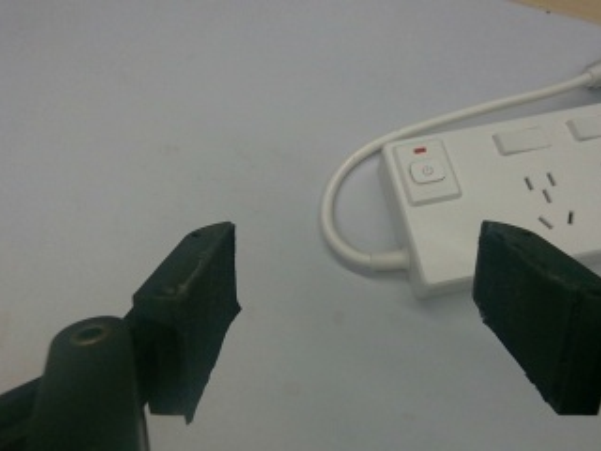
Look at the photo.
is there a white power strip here Yes
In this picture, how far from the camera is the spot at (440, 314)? Estimated at 21.2 centimetres.
